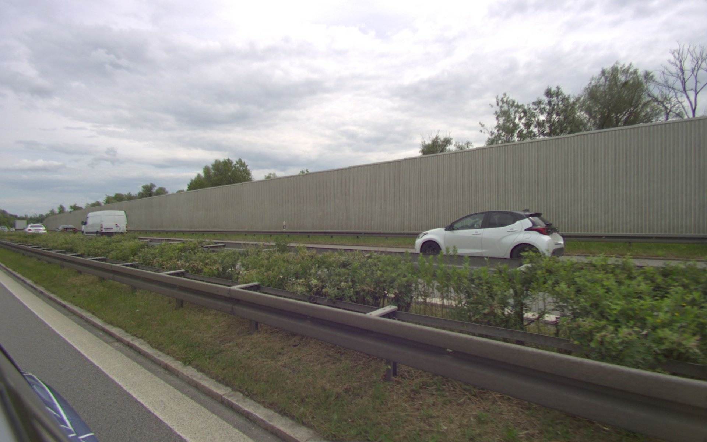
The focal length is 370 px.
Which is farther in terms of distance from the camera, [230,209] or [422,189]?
[230,209]

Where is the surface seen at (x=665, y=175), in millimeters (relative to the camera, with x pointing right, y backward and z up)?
(11076, -12795, 1491)

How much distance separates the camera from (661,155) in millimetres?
12806

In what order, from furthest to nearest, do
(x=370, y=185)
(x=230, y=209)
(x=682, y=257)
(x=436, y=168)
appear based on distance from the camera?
(x=230, y=209), (x=370, y=185), (x=436, y=168), (x=682, y=257)

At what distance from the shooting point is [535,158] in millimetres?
15512

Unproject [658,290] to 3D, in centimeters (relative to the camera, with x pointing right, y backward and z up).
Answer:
(201, -237, -45)

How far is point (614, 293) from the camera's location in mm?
2405

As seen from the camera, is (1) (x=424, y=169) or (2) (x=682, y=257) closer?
(2) (x=682, y=257)

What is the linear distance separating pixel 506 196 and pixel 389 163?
6588mm

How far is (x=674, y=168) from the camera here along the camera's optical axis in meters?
12.7

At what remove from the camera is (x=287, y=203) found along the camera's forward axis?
26.6 meters

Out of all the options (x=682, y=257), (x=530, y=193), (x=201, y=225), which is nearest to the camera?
(x=682, y=257)

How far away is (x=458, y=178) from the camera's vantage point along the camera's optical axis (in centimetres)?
1778

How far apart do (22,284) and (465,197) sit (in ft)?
53.9

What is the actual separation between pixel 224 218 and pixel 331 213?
13.4 meters

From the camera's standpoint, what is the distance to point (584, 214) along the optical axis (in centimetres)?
1441

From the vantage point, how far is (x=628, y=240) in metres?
7.52

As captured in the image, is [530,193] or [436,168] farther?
[436,168]

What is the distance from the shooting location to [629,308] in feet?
7.12

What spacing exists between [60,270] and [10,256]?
929 centimetres

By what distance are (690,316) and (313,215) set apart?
2318cm

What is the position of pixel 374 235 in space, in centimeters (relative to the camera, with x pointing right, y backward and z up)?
(138, -1905, -77)

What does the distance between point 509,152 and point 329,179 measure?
1114cm
